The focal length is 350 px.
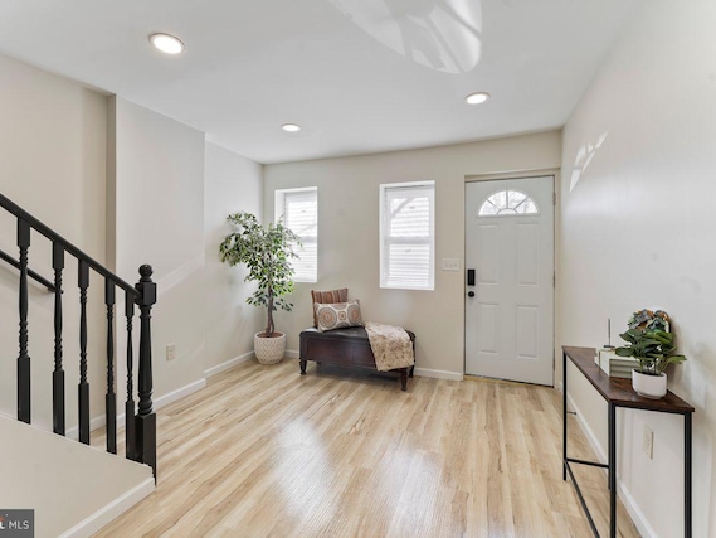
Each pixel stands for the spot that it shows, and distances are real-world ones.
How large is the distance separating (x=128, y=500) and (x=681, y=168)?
282 centimetres

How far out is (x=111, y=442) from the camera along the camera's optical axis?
1664 mm

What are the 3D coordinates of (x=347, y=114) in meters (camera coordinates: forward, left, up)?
(2.83, 0.09, 1.27)

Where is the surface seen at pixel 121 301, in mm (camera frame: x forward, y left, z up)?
(2606, 1813, -249)

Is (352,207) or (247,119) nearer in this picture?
(247,119)

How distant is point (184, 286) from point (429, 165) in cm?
271

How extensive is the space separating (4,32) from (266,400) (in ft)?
9.52

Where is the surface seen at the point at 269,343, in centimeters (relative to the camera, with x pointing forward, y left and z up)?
(397, 102, -85)

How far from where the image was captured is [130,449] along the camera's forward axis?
1836 millimetres

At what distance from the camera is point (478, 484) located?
1952mm

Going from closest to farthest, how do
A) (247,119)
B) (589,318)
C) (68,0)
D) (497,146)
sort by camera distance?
(68,0), (589,318), (247,119), (497,146)

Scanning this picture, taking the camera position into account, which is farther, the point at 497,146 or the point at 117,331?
the point at 497,146

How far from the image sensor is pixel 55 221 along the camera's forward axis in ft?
7.34

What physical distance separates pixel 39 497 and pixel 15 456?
21cm

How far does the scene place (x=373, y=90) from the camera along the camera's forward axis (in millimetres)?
2431

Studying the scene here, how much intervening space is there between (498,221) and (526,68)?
159 cm

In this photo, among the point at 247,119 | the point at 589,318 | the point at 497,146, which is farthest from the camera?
the point at 497,146

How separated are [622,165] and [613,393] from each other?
1161 mm

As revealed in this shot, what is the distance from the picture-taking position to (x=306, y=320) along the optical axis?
422cm

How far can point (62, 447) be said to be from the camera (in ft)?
4.77

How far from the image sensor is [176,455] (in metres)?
2.16

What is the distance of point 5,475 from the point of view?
1.30 meters

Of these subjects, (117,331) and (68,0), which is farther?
(117,331)
